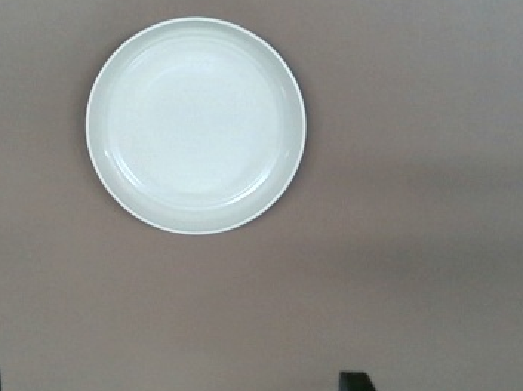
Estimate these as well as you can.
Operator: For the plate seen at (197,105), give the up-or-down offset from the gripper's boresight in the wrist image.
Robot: It's 8.1 centimeters up.
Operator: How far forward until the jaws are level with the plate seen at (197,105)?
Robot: Around 37.9 centimeters to go.
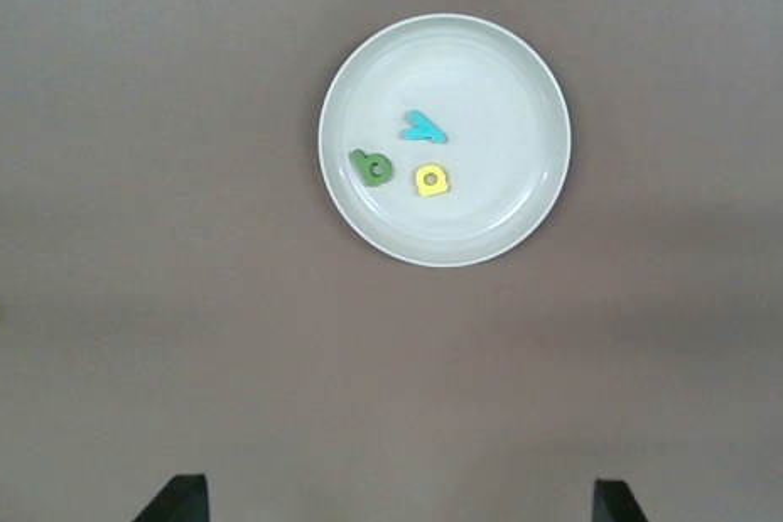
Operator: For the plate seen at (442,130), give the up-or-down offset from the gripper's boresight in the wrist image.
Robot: It's 11.8 centimeters up.
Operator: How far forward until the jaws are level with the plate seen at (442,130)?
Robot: Around 38.1 centimeters to go.
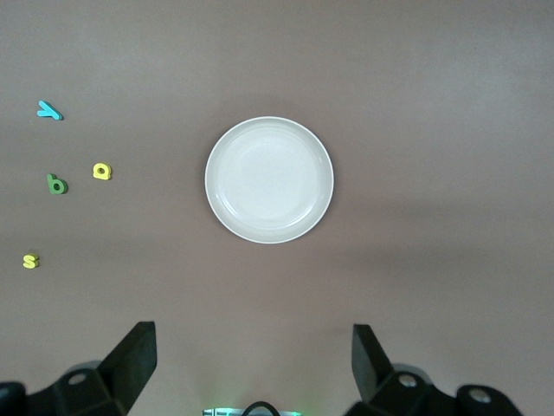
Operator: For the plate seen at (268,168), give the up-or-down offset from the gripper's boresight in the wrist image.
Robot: It's 8.1 centimeters up.
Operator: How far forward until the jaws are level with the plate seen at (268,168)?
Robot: Around 37.9 centimeters to go.
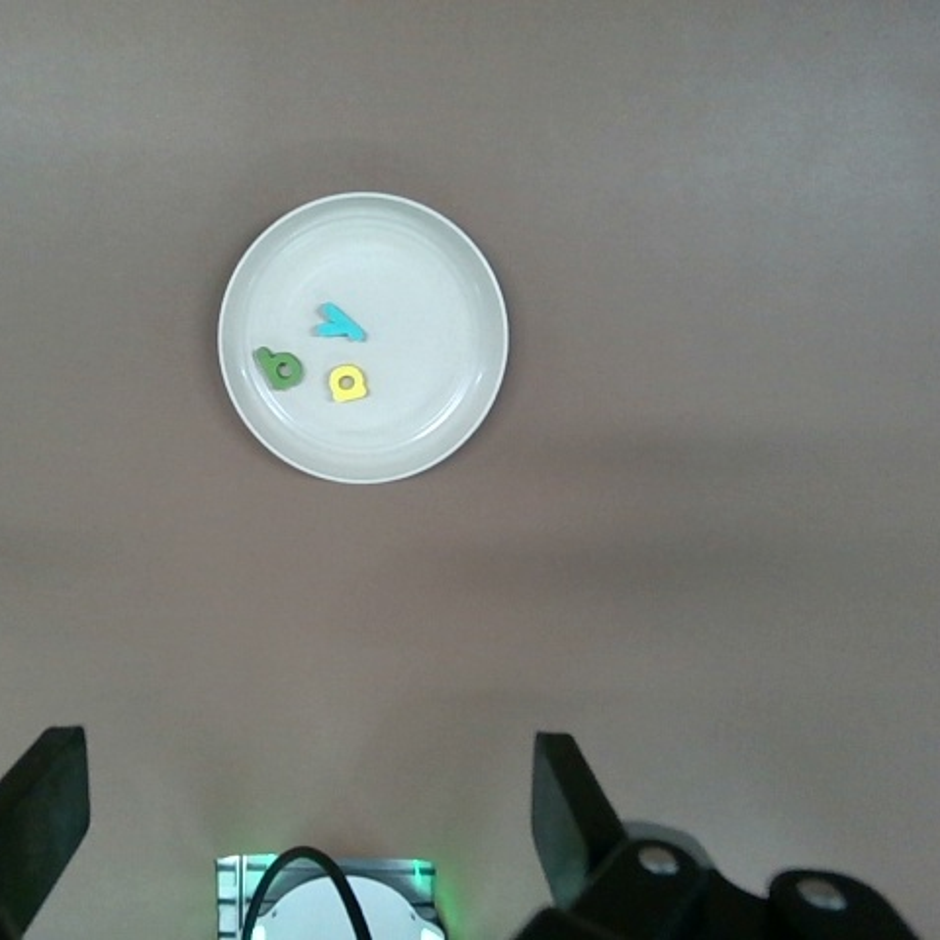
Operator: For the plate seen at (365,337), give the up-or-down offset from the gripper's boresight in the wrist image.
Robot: It's 11.1 centimeters up.
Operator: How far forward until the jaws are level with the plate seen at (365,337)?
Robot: Around 38.8 centimeters to go.
